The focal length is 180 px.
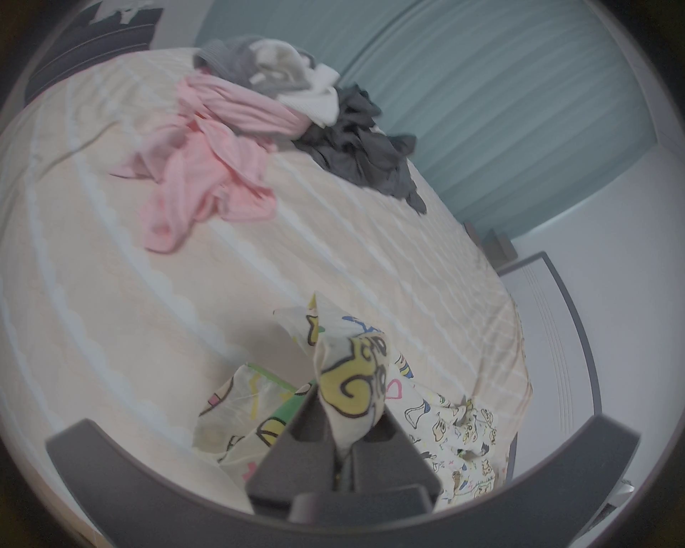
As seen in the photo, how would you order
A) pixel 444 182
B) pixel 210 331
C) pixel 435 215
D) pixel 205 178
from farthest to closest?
pixel 444 182 → pixel 435 215 → pixel 205 178 → pixel 210 331

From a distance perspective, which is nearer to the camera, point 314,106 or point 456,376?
point 314,106

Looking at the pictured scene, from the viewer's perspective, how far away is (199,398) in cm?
9.7

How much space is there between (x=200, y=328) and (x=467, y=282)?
762mm

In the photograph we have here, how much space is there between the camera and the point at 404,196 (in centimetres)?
47.3

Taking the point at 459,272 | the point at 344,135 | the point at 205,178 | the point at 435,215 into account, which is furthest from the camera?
the point at 435,215

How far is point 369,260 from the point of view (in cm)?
27.7

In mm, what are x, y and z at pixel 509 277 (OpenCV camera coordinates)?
(1211, 24, 1043)

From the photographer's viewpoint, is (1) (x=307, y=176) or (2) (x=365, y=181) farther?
(2) (x=365, y=181)

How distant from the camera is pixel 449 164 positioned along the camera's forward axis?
1.038 metres

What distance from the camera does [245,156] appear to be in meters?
0.188

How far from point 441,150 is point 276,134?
49.03 inches

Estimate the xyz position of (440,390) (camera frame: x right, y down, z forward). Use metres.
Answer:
(0.170, 0.199, 0.261)

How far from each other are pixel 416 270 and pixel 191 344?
37.3 cm

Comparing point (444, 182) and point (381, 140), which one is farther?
point (444, 182)

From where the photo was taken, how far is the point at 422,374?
24.8 centimetres

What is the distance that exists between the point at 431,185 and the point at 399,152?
3.601 ft

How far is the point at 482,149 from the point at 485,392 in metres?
1.355

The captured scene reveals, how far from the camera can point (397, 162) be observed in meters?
0.336

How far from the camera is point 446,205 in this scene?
49.14 inches

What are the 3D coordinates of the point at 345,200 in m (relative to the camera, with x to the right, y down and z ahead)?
(0.007, -0.128, 0.309)

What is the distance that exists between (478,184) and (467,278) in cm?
92.1

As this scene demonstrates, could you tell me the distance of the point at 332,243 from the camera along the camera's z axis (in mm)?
244
